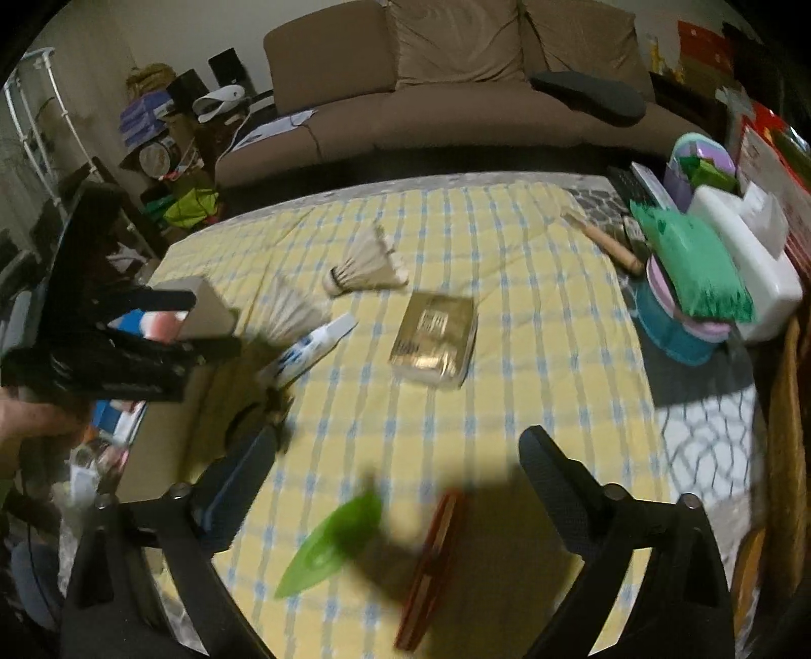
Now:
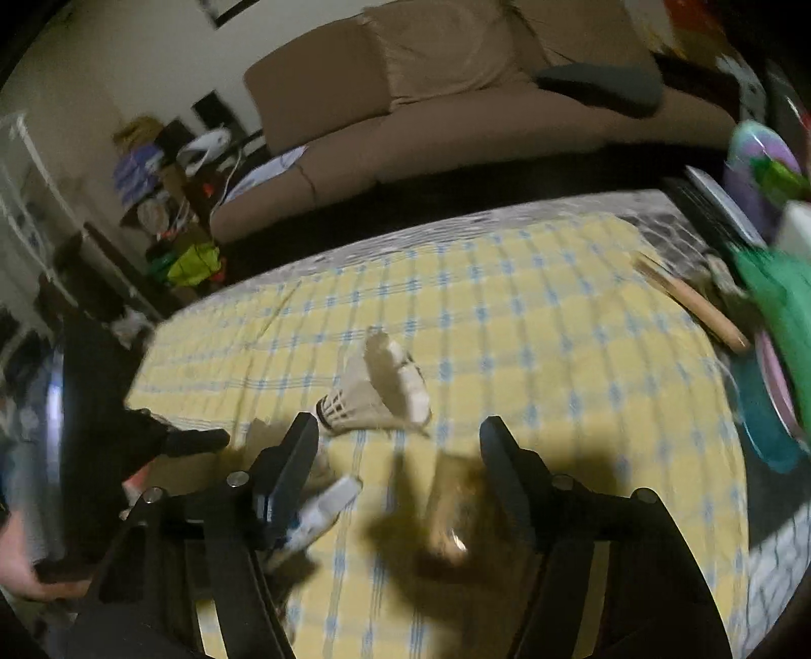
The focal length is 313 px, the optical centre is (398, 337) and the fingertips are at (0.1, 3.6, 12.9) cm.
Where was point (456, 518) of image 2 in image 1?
[422, 322]
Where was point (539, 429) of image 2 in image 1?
[478, 291]
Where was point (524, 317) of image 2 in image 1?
[477, 234]
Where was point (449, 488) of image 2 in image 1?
[417, 310]
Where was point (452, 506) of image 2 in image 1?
[418, 318]
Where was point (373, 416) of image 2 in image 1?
[373, 269]
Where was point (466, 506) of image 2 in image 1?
[428, 315]
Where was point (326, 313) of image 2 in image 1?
[335, 226]
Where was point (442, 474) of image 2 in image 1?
[413, 305]
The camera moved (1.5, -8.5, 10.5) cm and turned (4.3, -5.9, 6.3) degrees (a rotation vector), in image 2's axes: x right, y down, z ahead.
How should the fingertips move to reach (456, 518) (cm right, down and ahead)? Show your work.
Match in image 1: (422, 322)
Lens distortion: too large to triangulate
Estimated depth ≈ 13.1 cm
Right of the camera ≈ 2.8 cm
Down from the camera ≈ 8.8 cm
From the fingertips = (right, down, depth) − fingertips = (2.8, 8.8, 13.1) − (0.1, 3.6, 12.9) = (2.7, 5.2, 0.2) cm
Between the fingers? no
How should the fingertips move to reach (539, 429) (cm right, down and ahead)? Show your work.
Match in image 1: (478, 291)
Lens distortion: too large to triangulate
Estimated depth ≈ 16.7 cm
Right of the camera ≈ 8.4 cm
Down from the camera ≈ 5.5 cm
From the fingertips = (right, down, depth) − fingertips = (8.4, 5.5, 16.7) − (0.1, 3.6, 12.9) = (8.3, 1.9, 3.8) cm
Between the fingers? no
